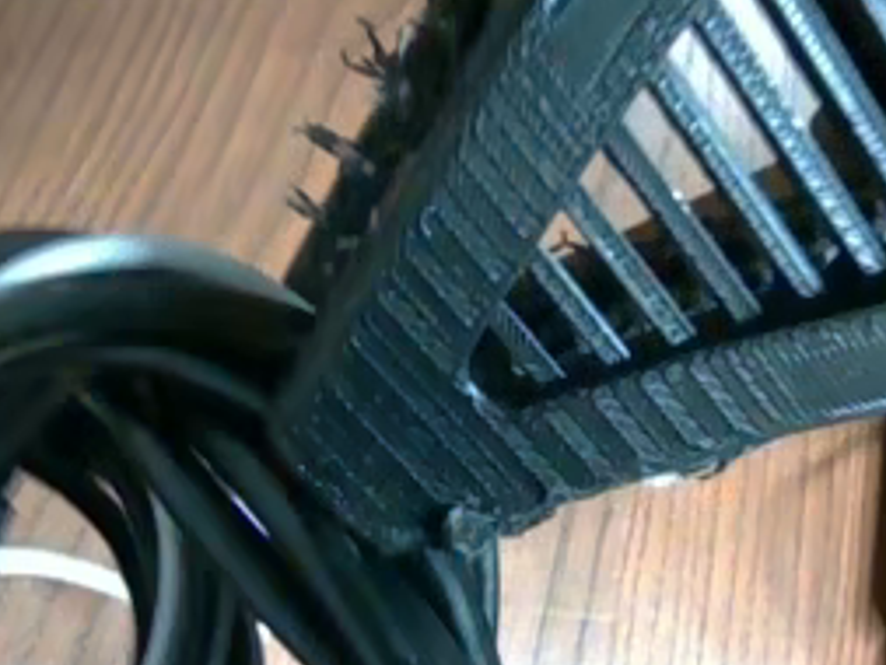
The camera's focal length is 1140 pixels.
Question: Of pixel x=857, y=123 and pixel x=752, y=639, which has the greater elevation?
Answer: pixel x=857, y=123

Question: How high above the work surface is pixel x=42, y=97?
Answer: roughly 0.0 cm

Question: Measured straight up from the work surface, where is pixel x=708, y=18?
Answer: roughly 19.1 cm

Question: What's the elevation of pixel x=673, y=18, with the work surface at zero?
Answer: roughly 19.0 cm

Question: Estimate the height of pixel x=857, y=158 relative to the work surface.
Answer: roughly 19.0 cm

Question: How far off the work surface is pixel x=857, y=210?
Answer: roughly 18.8 cm

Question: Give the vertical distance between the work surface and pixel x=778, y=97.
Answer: roughly 18.9 cm

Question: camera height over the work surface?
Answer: roughly 23.3 cm

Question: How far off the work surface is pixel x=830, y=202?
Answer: roughly 18.7 cm

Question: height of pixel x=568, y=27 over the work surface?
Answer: roughly 18.7 cm

